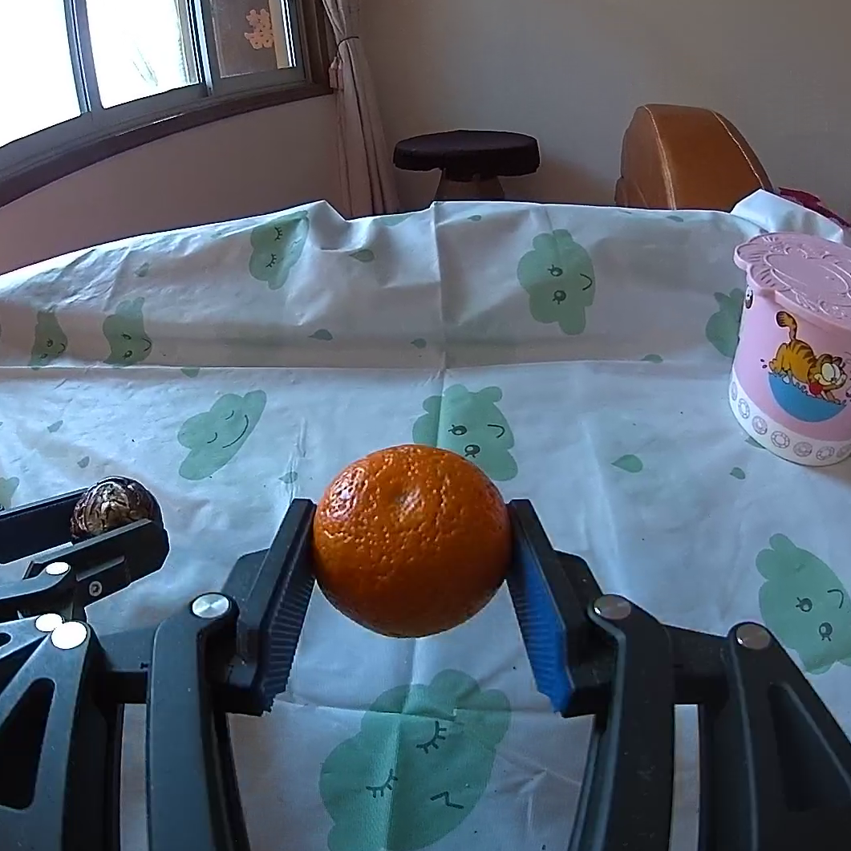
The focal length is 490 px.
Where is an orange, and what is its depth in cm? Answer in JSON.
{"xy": [411, 539], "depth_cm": 9.4}
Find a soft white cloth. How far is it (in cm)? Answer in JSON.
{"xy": [224, 365], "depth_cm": 28.8}
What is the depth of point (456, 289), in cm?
27.0
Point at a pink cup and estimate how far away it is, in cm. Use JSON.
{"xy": [817, 311], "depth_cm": 14.3}
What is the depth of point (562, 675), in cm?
6.4
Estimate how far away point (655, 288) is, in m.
0.256
